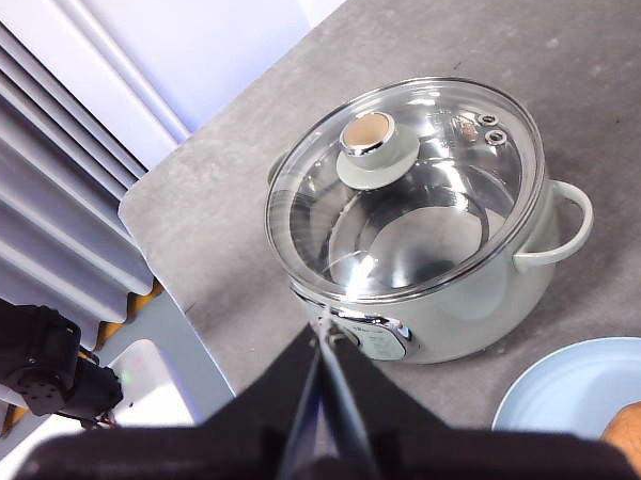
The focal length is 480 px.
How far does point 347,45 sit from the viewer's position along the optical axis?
0.816 metres

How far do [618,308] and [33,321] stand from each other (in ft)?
1.694

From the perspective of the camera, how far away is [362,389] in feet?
0.298

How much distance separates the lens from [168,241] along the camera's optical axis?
713 mm

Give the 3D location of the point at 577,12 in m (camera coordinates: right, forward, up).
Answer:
(0.337, 0.632, 0.300)

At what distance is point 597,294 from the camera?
1.382ft

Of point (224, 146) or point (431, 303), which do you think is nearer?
point (431, 303)

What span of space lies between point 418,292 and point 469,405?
0.140m

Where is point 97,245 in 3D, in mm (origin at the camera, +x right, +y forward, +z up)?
(-778, 1693, -21)

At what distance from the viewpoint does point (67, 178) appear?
1567mm

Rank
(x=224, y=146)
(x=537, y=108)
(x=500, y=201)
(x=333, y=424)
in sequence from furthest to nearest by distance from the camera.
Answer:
(x=224, y=146), (x=537, y=108), (x=500, y=201), (x=333, y=424)

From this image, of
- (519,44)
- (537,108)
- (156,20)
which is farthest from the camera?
(156,20)

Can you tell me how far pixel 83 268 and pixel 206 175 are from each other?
3.760 ft

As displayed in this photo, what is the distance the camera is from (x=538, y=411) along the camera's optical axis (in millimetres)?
383

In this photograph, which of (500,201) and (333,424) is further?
(500,201)

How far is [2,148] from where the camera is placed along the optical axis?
56.62 inches

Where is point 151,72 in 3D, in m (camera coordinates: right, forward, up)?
(-0.550, 1.574, 0.547)

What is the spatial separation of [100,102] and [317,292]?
58.05 inches

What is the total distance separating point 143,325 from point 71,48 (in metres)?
1.015

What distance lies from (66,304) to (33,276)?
6.18 inches

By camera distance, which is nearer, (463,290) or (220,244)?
(463,290)

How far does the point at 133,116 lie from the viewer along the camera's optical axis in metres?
1.638

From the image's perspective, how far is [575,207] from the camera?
47.6cm
